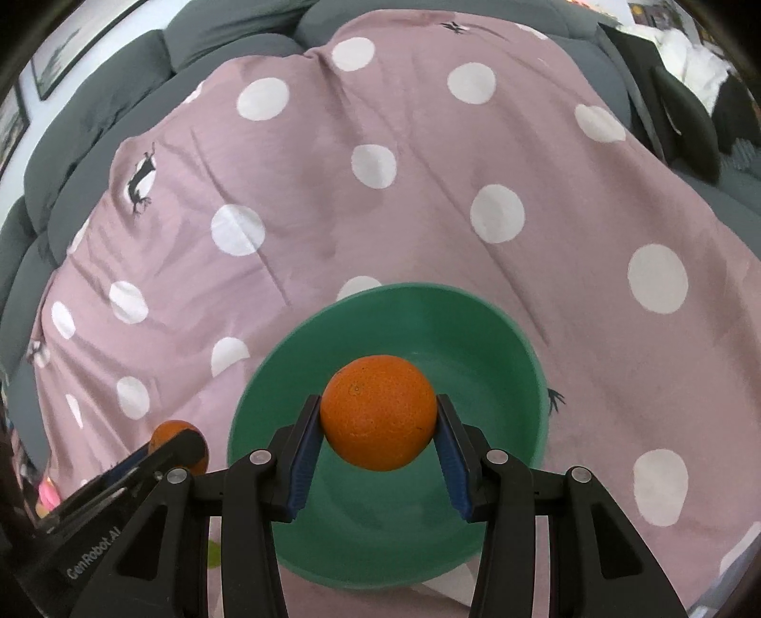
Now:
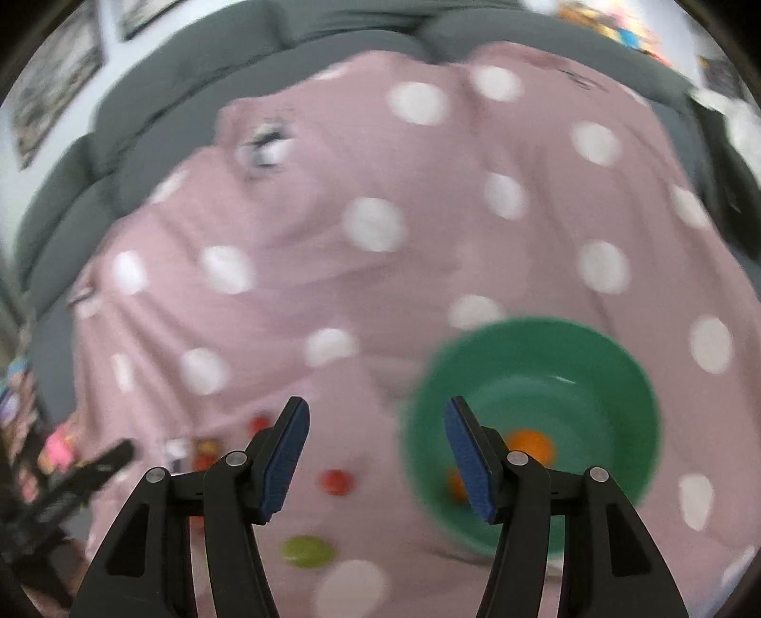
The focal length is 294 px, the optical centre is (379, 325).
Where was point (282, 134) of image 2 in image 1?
[156, 165]
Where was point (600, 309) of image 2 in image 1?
[502, 262]
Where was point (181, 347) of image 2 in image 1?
[112, 379]
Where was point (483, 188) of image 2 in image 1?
[350, 163]
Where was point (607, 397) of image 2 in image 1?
[496, 367]
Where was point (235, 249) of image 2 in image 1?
[132, 281]
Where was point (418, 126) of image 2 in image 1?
[268, 122]
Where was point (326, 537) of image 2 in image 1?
hidden
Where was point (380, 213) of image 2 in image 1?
[242, 217]
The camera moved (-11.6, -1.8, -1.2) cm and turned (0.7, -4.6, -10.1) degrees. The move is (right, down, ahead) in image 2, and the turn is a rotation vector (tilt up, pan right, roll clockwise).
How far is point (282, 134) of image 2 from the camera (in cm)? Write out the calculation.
In image 1: (156, 165)
Lens distortion: too large to triangulate
Depth by eye ≈ 29.8 cm
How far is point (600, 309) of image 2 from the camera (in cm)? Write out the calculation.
In image 1: (502, 262)
Lens distortion: too large to triangulate
Depth by eye ≈ 29.9 cm
